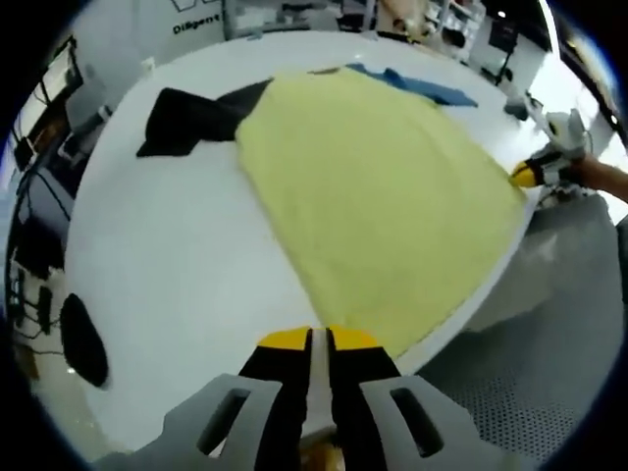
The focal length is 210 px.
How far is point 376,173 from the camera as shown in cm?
19.5

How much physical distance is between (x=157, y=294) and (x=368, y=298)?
0.555ft

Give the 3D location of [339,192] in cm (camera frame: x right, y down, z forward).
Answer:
(1.8, -3.8, 18.0)

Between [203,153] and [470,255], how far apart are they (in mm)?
305

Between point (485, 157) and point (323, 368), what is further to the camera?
point (485, 157)

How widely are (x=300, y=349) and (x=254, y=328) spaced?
0.191ft

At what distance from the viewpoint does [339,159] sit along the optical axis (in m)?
0.20

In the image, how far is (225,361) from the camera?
116mm

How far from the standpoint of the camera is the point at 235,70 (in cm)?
32.8

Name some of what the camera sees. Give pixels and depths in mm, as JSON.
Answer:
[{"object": "black sleeve", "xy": [186, 120], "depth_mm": 188}, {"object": "yellow garment", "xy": [383, 196], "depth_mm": 183}, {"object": "blue sleeve", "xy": [424, 88], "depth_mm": 350}, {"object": "white table", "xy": [177, 265], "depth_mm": 142}]

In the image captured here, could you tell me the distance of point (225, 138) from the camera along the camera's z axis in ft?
0.67

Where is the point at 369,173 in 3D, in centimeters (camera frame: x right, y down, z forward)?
(5.0, -6.2, 19.4)

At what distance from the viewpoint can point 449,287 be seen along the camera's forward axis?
0.15 meters

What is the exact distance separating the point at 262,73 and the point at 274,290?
0.41 metres

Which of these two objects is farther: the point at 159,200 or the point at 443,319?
the point at 159,200

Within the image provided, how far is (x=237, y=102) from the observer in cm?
23.0

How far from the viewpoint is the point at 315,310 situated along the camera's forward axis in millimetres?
138

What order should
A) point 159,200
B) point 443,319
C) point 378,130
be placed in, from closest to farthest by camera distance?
1. point 443,319
2. point 159,200
3. point 378,130
